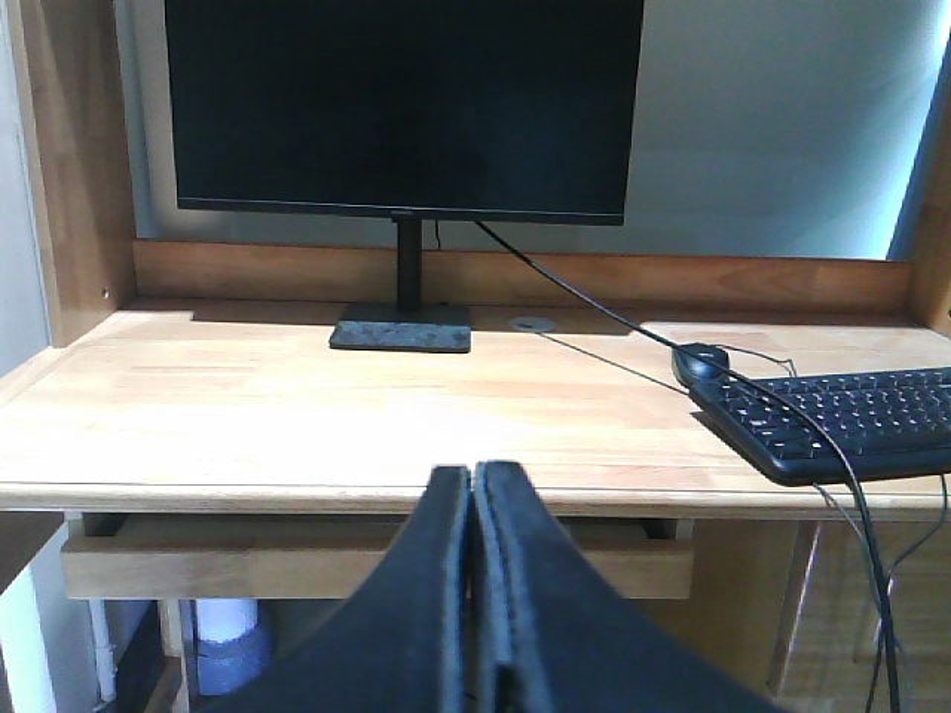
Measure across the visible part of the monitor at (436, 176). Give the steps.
True size: about 54.1 cm
Opposite edges: (176, 176), (627, 176)
Size in the image = 627 - 176 = 451 px
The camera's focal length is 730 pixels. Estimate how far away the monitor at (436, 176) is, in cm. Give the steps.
Distance = focal length * true size / size in the image = 730 * 54.1 / 451 = 87.6 cm
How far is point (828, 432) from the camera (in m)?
0.680
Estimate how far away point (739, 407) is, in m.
0.730
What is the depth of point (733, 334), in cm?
103.1
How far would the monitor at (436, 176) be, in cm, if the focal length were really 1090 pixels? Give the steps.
Distance = focal length * true size / size in the image = 1090 * 54.1 / 451 = 130.8 cm
